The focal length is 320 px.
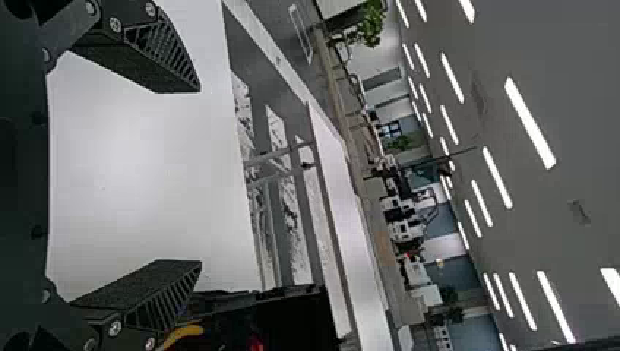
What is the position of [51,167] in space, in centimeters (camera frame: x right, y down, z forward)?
(-26.0, -0.7, 31.1)

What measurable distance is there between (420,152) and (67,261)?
40.370 ft

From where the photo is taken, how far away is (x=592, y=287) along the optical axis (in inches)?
147.68

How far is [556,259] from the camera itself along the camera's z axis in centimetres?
452.9

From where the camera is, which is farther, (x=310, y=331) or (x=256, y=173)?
(x=256, y=173)

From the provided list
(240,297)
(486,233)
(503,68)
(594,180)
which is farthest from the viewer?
(486,233)

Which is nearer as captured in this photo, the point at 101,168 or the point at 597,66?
the point at 101,168

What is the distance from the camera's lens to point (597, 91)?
2.652 m

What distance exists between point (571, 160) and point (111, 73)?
4.199 meters

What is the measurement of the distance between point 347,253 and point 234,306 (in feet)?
3.486

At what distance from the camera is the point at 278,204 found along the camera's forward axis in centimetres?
268.1

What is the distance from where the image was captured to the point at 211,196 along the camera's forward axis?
0.546 metres

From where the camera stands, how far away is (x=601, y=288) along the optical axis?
11.671ft

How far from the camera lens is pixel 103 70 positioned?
0.409 metres

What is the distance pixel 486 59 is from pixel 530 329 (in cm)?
605.5

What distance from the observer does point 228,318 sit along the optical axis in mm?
458

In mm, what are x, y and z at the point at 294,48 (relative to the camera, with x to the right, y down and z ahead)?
(-334, -2056, 5206)

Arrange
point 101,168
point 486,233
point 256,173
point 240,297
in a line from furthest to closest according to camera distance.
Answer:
1. point 486,233
2. point 256,173
3. point 101,168
4. point 240,297

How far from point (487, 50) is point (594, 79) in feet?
7.360

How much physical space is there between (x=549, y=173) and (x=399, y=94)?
27.539 ft

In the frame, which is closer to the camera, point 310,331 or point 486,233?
point 310,331

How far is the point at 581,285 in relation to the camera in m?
4.028

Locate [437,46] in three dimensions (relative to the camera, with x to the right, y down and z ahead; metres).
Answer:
(2.803, -2.922, 7.207)
